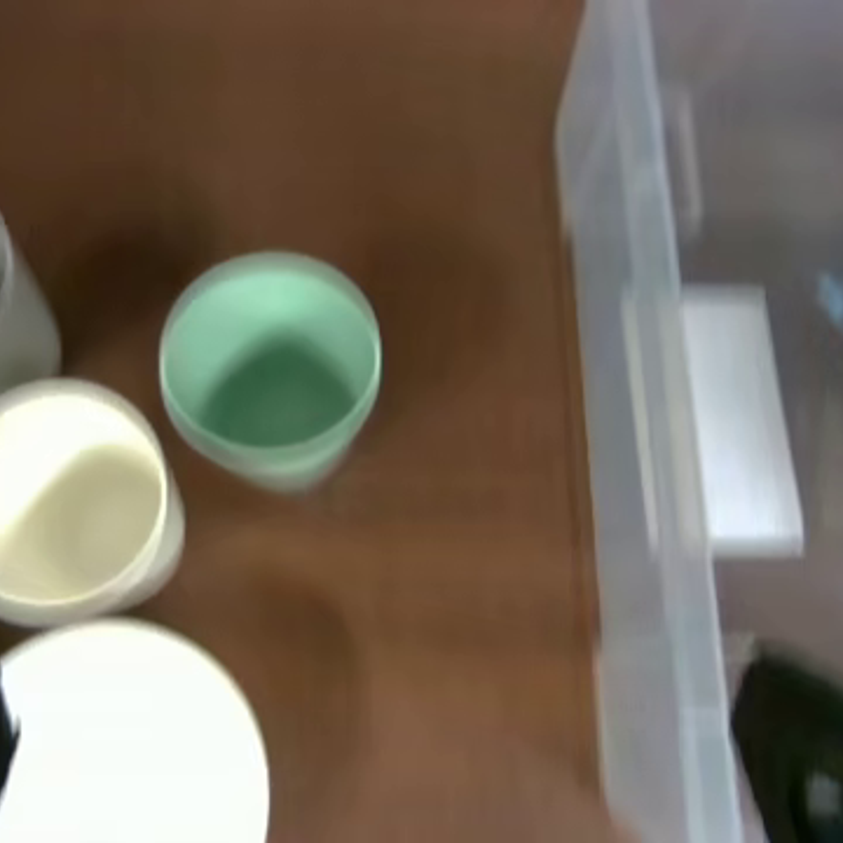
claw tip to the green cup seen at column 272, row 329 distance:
25 cm
